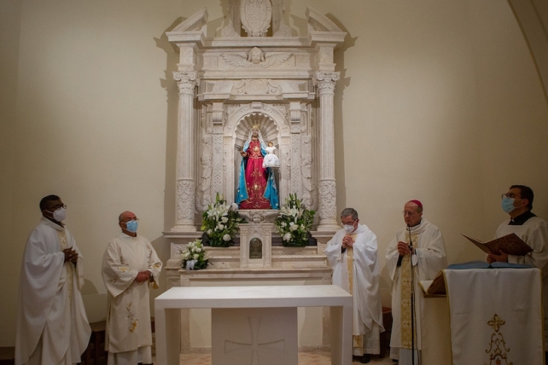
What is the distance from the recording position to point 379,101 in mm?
7886

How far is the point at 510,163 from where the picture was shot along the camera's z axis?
6363 millimetres

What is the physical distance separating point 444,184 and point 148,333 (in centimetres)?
498

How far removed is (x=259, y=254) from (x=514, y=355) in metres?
4.16

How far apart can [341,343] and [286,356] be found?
55cm

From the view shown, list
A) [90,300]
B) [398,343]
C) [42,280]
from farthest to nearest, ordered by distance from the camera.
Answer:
[90,300] → [398,343] → [42,280]

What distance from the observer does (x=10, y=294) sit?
20.8 ft

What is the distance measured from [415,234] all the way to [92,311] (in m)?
4.83

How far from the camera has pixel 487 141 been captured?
7.16m

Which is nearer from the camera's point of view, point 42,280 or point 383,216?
point 42,280

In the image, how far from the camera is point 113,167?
295 inches

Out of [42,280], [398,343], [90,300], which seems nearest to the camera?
[42,280]

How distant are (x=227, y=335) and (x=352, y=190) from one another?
12.8 ft

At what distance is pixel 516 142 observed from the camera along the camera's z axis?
6169 millimetres

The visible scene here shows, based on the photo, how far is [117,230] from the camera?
7.36 m

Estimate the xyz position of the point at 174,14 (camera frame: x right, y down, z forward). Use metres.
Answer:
(-1.74, -2.95, 8.29)

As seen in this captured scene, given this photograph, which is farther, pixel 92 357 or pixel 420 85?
pixel 420 85

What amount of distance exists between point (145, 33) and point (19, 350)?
544 cm

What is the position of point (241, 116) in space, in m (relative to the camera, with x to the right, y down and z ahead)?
(-0.56, -1.12, 7.99)

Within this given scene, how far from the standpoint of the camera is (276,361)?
459 cm

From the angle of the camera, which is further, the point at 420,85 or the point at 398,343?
the point at 420,85

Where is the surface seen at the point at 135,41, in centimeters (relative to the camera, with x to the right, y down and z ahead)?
(-232, -236, 791)

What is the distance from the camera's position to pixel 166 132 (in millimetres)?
7991
